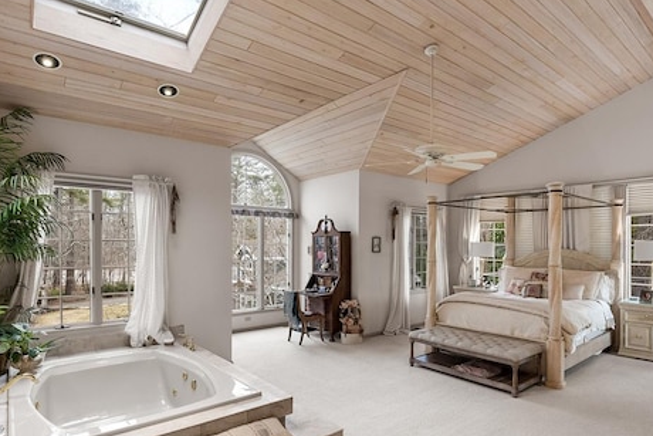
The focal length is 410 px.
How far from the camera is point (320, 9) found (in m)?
3.15

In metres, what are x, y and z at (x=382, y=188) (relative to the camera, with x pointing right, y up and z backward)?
(0.90, 0.45, -6.56)

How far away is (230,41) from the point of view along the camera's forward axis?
10.7 ft

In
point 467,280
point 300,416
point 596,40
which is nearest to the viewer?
point 300,416

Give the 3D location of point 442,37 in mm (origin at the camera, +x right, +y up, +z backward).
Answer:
(1026, 1571, -3712)

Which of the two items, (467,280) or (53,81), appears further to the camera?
(467,280)

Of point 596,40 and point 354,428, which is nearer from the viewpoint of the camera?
point 354,428

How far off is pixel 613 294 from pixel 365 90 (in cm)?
431

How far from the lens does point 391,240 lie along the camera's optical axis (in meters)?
6.61

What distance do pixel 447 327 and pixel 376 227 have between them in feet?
6.75

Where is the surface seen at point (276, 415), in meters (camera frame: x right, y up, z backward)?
(-0.34, -1.37, -2.73)

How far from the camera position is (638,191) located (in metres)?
5.39

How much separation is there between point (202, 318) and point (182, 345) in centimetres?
49

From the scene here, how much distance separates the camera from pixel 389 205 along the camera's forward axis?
21.8 ft

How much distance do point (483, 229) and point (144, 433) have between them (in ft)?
20.5

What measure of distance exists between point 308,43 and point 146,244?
2.46m

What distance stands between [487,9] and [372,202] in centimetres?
333

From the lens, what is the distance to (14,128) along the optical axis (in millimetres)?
3671

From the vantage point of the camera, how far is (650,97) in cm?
535

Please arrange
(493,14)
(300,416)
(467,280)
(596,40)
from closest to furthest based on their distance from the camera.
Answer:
(300,416) → (493,14) → (596,40) → (467,280)

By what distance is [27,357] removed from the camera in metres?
3.21

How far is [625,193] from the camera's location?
5.48 m

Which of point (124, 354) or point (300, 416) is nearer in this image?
point (300, 416)
